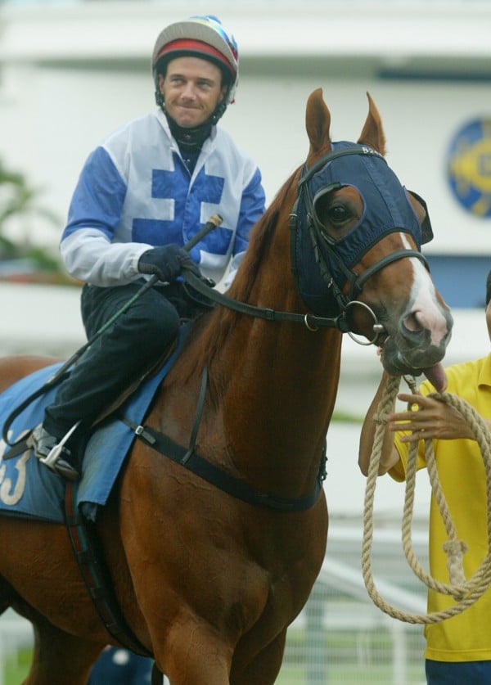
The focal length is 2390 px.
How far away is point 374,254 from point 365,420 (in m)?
1.23

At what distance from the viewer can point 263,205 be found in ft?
28.1

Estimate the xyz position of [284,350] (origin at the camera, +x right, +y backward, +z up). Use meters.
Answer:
(0.11, -6.80, -0.02)

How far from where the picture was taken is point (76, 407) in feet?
25.1

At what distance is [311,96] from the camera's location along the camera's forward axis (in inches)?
257

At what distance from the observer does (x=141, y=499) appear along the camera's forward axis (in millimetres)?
7203

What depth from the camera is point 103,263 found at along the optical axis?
7.73 m

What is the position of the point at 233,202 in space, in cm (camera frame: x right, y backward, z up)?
(-4, -830, 49)

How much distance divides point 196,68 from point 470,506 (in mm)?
1907

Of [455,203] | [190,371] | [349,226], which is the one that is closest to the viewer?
[349,226]

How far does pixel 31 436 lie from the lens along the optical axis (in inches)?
327

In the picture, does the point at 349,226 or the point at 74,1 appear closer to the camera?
the point at 349,226

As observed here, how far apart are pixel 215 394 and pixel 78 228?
1022 mm

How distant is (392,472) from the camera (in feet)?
24.6

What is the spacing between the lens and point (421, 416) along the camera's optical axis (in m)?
6.65

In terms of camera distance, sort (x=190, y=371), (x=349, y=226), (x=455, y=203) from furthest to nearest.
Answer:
1. (x=455, y=203)
2. (x=190, y=371)
3. (x=349, y=226)

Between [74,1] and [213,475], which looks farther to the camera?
[74,1]

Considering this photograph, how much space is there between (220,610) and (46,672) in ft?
9.23

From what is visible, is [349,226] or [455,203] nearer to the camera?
[349,226]

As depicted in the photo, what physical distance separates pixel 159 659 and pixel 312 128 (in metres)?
1.65

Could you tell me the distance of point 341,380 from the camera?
133 ft

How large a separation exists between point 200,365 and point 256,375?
43 cm

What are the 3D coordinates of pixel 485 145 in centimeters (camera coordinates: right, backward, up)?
(447, -4441, 367)
